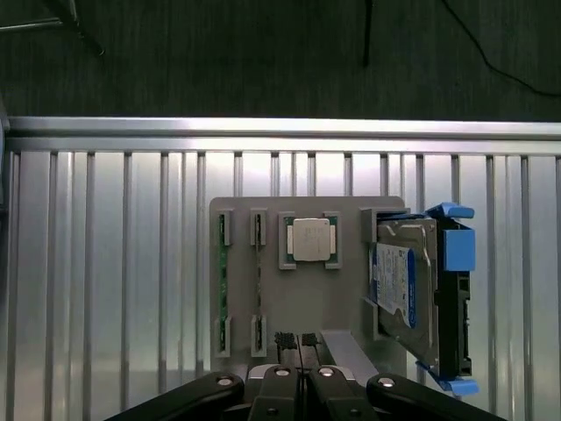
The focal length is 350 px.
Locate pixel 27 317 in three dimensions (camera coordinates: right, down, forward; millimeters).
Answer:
(-264, 108, 358)

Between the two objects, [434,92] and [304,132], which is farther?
[434,92]

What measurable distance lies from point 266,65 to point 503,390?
1151mm

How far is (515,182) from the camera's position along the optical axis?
15.06 inches

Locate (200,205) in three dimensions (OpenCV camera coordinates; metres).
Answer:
(-0.085, -0.009, 0.371)

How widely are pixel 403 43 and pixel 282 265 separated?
1213mm

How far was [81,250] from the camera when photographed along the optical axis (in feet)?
1.188

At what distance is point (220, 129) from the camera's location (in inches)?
14.69

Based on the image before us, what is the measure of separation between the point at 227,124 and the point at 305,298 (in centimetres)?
20.4

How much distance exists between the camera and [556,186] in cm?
38.4

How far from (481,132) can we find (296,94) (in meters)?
0.918

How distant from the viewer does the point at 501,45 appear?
1274 mm

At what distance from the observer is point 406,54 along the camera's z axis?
49.24 inches

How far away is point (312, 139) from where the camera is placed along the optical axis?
379mm

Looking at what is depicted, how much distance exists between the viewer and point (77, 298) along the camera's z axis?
36.0 centimetres

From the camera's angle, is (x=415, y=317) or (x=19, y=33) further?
(x=19, y=33)

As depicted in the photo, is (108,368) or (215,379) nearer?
(215,379)

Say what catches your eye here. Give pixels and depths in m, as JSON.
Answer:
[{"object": "ram", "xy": [222, 282], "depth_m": 0.344}, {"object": "bright blue bracket", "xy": [458, 248], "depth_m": 0.216}, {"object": "holder", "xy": [342, 297], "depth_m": 0.364}, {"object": "processor", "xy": [312, 239], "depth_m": 0.352}, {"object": "hard drive", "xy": [398, 281], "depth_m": 0.279}]
